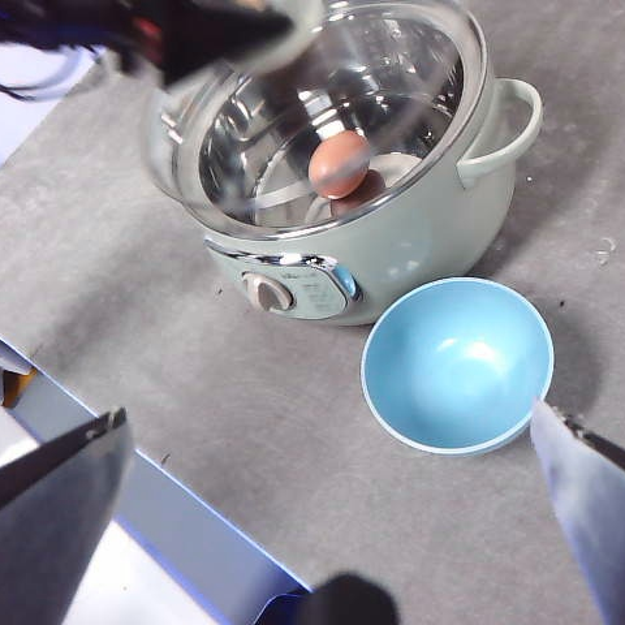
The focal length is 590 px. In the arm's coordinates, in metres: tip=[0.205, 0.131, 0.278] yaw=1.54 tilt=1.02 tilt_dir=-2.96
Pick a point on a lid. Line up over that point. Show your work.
Lid: at (389, 72)
Spot straight below the gripper: (482, 607)
Gap right in the picture ≈ -0.010 m
Gap up in the picture ≈ 0.356 m
Picture right, in the arm's axes = (cos(yaw), sin(yaw)) = (cos(1.54), sin(1.54)) = (0.031, 1.000)
Picture up, in the arm's axes = (-sin(yaw), cos(yaw)) = (-1.000, 0.031)
Move = gap right × picture right + gap up × picture up = -0.010 × (0.031, 1.000) + 0.356 × (-1.000, 0.031) = (-0.356, 0.001) m
Target = tip + move = (0.205, 0.131) + (-0.356, 0.001) = (-0.151, 0.132) m
Length of the move = √((-0.356)² + 0.001²) = 0.356 m
Lined up already (within 0.02 m)? 0.356 ≥ 0.02, so no
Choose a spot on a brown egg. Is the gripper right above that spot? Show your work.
Brown egg: at (337, 166)
Spot straight below the gripper: (482, 607)
Gap right in the picture ≈ -0.058 m
Gap up in the picture ≈ 0.288 m
Picture right, in the arm's axes = (cos(yaw), sin(yaw)) = (cos(1.54), sin(1.54)) = (0.031, 1.000)
Picture up, in the arm's axes = (-sin(yaw), cos(yaw)) = (-1.000, 0.031)
Move = gap right × picture right + gap up × picture up = -0.058 × (0.031, 1.000) + 0.288 × (-1.000, 0.031) = (-0.290, -0.049) m
Target = tip + move = (0.205, 0.131) + (-0.290, -0.049) = (-0.085, 0.082) m
Length of the move = √((-0.290)² + (-0.049)²) = 0.294 m
Lined up (within 0.02 m)? 0.294 ≥ 0.02, so no
